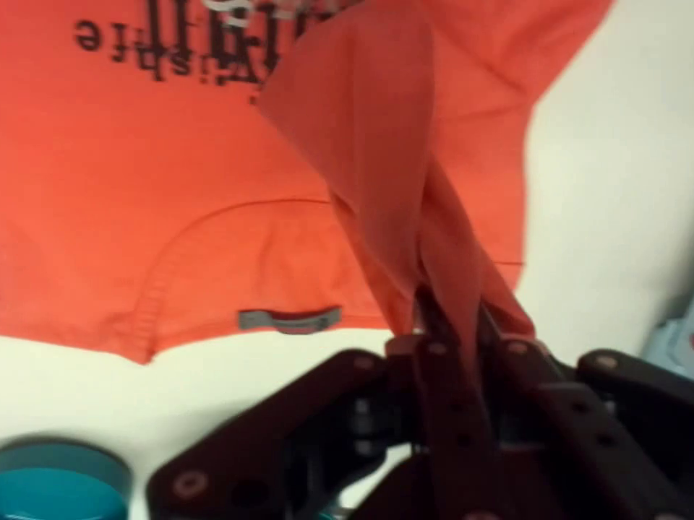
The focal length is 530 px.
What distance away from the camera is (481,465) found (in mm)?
82

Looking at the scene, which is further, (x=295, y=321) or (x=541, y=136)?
(x=295, y=321)

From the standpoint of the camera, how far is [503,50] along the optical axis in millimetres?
261

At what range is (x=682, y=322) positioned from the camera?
1.209ft

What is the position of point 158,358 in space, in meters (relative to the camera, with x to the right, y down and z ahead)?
(-0.126, 0.066, 0.355)

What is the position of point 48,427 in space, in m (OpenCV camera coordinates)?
(-0.213, 0.119, 0.377)

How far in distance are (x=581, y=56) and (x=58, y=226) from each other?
28.9 cm

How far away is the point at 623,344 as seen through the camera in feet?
1.363

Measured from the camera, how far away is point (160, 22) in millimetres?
236

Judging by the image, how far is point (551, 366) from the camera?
0.121 meters

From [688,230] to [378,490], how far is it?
35.4cm

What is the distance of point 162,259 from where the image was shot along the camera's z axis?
30.6 centimetres

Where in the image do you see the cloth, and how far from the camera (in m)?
(385, 137), 0.164 m

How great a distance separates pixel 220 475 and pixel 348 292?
0.835ft

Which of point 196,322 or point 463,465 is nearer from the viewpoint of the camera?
point 463,465

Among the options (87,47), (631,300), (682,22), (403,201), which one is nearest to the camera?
(403,201)

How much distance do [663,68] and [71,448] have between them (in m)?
0.448

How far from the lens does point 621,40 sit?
0.273 m
